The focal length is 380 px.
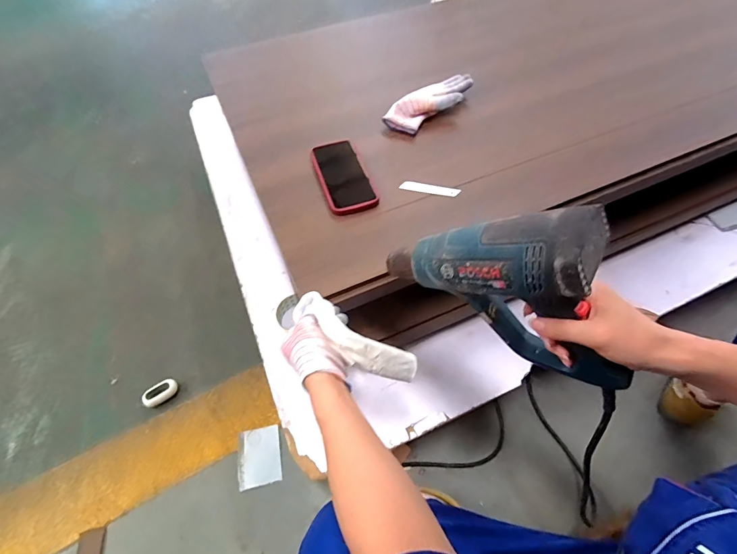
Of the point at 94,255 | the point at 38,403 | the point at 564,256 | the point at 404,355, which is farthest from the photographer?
the point at 94,255

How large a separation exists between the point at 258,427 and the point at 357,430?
546mm

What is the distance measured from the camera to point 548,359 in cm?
41.2

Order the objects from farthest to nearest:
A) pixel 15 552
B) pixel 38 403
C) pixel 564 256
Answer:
pixel 38 403, pixel 15 552, pixel 564 256

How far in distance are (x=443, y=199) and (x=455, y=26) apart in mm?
602

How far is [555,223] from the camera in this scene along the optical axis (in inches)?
11.92

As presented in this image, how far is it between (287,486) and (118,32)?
2.620 m

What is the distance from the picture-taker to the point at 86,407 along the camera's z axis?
879 mm

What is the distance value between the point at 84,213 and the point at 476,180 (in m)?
1.100

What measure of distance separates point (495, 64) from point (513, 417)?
0.779 meters

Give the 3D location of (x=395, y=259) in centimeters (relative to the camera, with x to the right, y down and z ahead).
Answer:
(3.3, -2.1, 45.5)

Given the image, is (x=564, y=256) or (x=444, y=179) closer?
(x=564, y=256)

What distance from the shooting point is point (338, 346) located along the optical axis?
47.1 cm

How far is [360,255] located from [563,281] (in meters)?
0.359

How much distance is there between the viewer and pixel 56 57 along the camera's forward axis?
2.063 m

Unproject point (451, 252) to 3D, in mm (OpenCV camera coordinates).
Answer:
(82, -24, 373)

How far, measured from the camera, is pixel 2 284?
1096mm

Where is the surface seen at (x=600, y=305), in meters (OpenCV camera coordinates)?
(0.213, 0.026, 0.346)

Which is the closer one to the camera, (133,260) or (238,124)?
(238,124)

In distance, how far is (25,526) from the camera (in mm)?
752

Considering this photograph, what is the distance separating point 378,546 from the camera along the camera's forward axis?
0.294 m

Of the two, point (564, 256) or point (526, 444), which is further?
point (526, 444)

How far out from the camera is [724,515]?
224 mm
